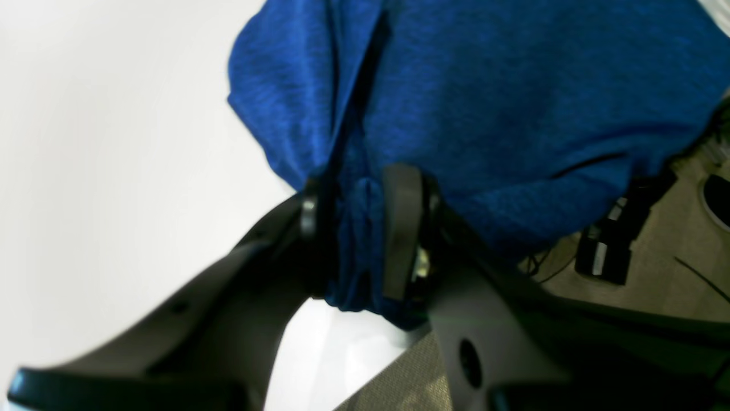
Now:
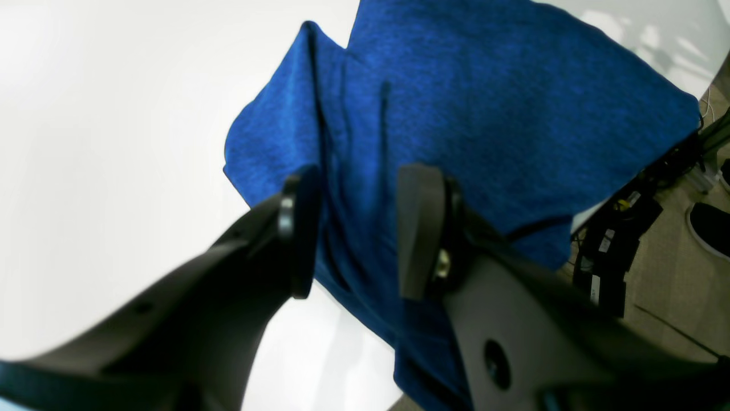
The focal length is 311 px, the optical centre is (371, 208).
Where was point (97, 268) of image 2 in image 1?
[96, 206]
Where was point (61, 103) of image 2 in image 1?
[48, 28]
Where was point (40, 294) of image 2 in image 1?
[37, 232]
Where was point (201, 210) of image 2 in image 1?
[204, 146]
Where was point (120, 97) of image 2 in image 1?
[111, 21]
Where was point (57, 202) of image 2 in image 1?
[50, 136]
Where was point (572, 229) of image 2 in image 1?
moved
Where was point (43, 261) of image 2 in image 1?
[39, 198]
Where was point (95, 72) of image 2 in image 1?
out of view
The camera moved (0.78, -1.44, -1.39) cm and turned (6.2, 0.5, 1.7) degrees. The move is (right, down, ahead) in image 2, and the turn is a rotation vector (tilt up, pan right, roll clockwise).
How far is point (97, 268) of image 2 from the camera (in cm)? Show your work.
Match in image 1: (96, 206)
Lens distortion: small
Without the rotation = (96, 206) rotated by (-6.2, -0.5, -1.7) degrees = (90, 248)
Shift in y = 248 − 268 = -20 px
Pixels from centre = 248 − 208 = 40 px
Depth = (focal length × move down − pixels from centre × move ahead) / shift = (311 × (-1.44) − 40 × (-1.39)) / (-20) = (-447.84 − (-55.6)) / (-20) = -392.24 / (-20) = 19.6 cm
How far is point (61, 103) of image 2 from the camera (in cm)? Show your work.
Match in image 1: (48, 28)
Lens distortion: too large to triangulate
Depth ≈ 23.0 cm
